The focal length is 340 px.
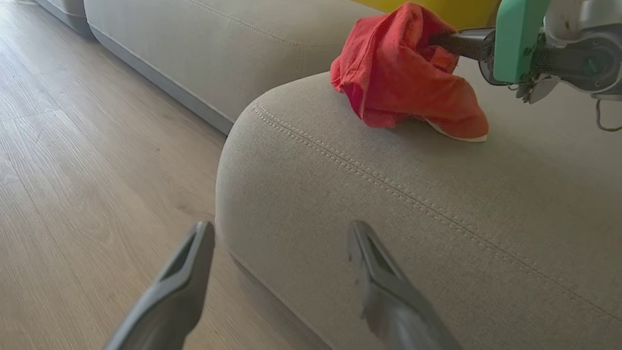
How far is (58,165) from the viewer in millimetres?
762

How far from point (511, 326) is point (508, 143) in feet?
0.596

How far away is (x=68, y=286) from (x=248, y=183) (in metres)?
0.384

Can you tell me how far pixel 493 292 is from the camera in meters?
0.276

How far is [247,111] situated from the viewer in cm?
43.8

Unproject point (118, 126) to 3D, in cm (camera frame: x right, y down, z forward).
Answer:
(-55.4, -13.9, 93.8)

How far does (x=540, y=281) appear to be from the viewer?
0.267 meters

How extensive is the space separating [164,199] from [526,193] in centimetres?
66.9

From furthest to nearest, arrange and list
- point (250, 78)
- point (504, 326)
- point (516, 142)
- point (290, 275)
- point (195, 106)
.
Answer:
point (195, 106), point (250, 78), point (290, 275), point (516, 142), point (504, 326)

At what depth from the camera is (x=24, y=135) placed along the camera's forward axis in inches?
32.76

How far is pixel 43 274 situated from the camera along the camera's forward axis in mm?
531

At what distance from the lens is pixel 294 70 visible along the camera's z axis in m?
0.690

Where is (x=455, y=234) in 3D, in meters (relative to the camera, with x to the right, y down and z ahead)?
(0.122, 0.051, 0.292)

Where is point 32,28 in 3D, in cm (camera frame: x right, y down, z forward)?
(-130.8, -69.2, 149.7)

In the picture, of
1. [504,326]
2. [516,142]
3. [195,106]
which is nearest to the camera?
[504,326]

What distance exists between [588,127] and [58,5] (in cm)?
190.1

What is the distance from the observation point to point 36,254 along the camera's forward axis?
0.559 meters

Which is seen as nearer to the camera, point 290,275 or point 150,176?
point 290,275

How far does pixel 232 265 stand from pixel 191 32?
601mm

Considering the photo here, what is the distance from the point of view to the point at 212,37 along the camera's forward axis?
79.4 cm

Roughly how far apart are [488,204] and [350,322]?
189 mm

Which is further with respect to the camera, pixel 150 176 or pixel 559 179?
pixel 150 176

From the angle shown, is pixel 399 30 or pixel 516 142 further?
pixel 516 142
